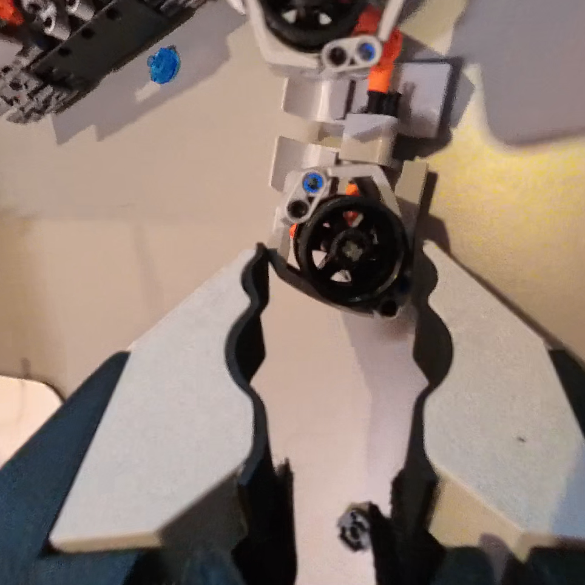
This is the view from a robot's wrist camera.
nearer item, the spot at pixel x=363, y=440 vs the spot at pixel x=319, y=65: spot at pixel x=319, y=65
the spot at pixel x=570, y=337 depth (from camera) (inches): 6
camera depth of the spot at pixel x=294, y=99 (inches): 7
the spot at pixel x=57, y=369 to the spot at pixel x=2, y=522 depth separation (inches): 9
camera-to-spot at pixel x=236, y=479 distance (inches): 3
